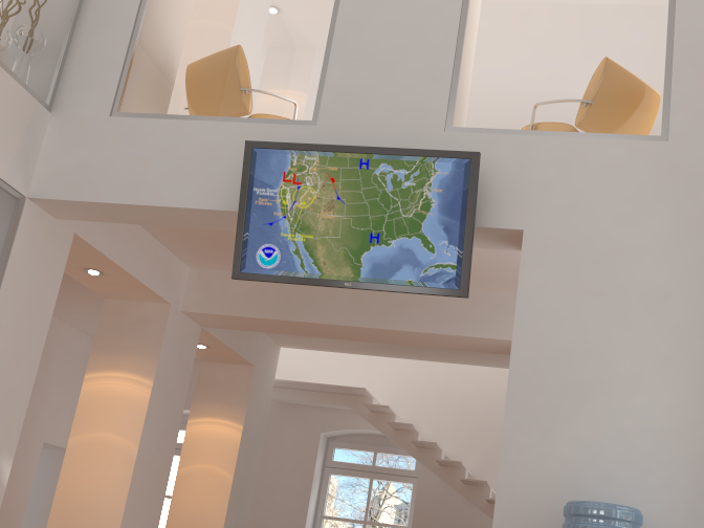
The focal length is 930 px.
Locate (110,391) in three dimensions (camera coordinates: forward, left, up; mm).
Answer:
(7959, 2020, -1070)

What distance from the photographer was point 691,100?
207 inches

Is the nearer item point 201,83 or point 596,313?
point 596,313

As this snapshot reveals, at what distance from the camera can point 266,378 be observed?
1053 cm

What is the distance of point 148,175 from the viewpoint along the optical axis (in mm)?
5915

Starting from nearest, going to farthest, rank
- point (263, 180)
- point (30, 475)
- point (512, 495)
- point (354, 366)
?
point (512, 495)
point (263, 180)
point (30, 475)
point (354, 366)

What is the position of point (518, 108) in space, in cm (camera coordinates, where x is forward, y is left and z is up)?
(552, -100, 93)

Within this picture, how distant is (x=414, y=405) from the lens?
1155 cm

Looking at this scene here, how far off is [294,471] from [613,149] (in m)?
7.46

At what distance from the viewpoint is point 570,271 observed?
508 centimetres

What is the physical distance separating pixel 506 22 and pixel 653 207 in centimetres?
154

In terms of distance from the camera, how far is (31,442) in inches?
430

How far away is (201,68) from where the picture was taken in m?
6.13

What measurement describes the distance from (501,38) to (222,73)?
5.91 feet

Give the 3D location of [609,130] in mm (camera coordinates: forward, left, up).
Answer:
(5340, -1501, 780)

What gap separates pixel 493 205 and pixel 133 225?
326 centimetres

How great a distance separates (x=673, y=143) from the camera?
17.1 ft

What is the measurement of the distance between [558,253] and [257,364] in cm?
565

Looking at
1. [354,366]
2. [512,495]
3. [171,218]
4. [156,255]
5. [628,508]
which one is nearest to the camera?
[628,508]

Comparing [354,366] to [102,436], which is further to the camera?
[354,366]

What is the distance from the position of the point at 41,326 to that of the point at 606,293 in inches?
145

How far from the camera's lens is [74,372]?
11.7 m

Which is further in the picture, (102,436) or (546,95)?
(102,436)
